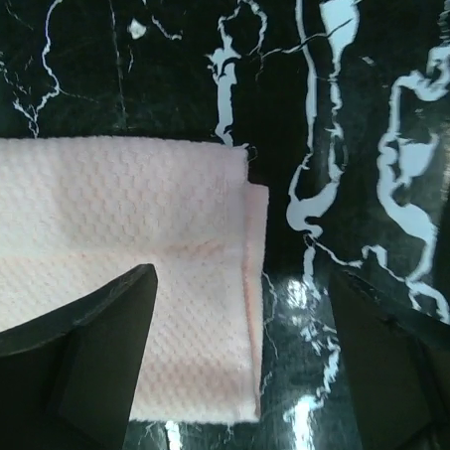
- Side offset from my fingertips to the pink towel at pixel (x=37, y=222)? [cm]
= left: 8.2
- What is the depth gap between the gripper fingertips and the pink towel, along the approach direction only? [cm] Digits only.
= 2.0
